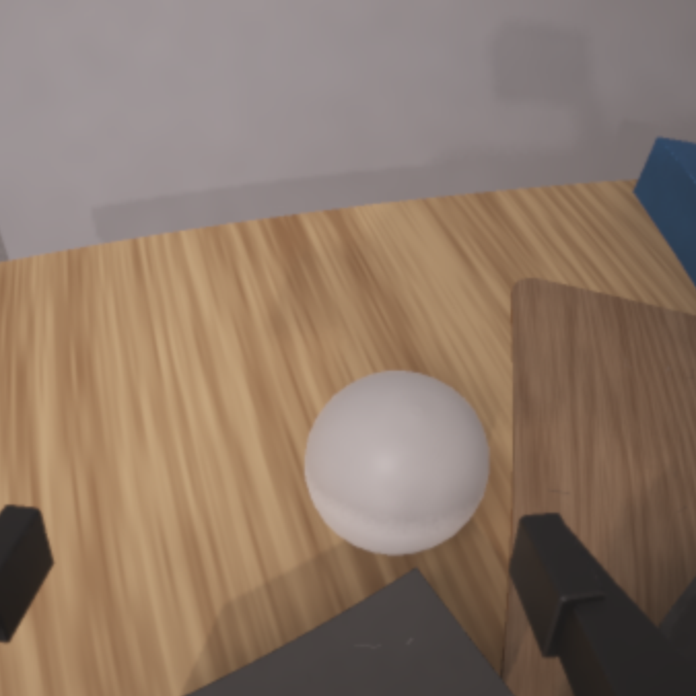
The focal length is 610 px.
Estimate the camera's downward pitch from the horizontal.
Around 50 deg
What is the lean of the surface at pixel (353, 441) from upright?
Around 51 deg
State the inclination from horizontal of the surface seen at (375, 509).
Around 61 deg
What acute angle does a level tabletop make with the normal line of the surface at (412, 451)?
Around 67 deg
